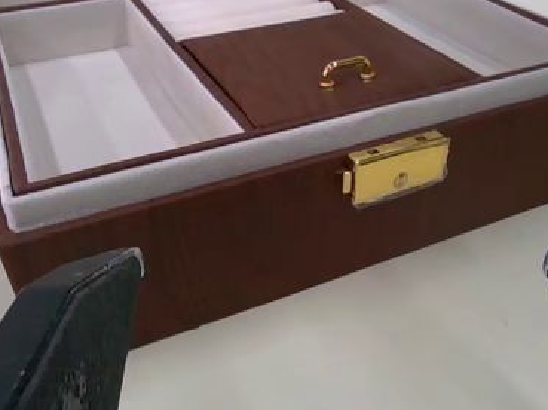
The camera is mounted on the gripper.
What depth would a depth sensor at the camera report for the spot at (167, 158)? Approximately 0.152 m.
how far away is the spot at (30, 21) from the spot at (5, 318) Approximately 0.224 m.
Can you tell how far the spot at (30, 21) is from the camera? Approximately 0.260 m.
Need depth of the spot at (202, 394) from the camera. Approximately 0.163 m.
Verify: the spot at (435, 179) has smaller depth from the camera than the spot at (82, 216). Yes or no? No.
